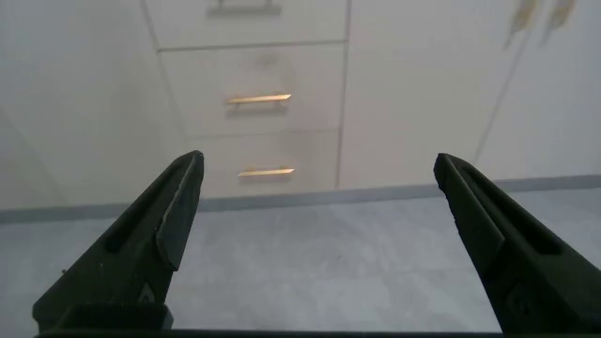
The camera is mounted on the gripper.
- Does the drawer @ (211, 75) come in narrower than 100 mm?
- Nope.
- With respect to the drawer @ (211, 75), what is the relative position of the handle @ (278, 98) along the camera's left/right, up/down and forward/back axes? (in millimetres)
- 147 mm to the right, 43 mm down, 36 mm forward.
